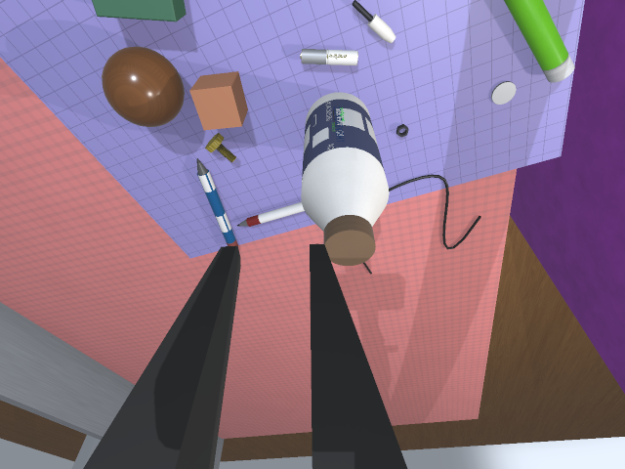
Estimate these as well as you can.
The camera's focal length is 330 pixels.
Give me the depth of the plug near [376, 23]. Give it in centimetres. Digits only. 24.2
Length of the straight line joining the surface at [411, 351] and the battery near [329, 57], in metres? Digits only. 0.524
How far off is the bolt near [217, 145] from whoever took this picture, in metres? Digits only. 0.301
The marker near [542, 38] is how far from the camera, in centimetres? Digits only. 23.9
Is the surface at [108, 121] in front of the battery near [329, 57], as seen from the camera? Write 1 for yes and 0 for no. 0
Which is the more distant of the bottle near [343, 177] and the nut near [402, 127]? nut
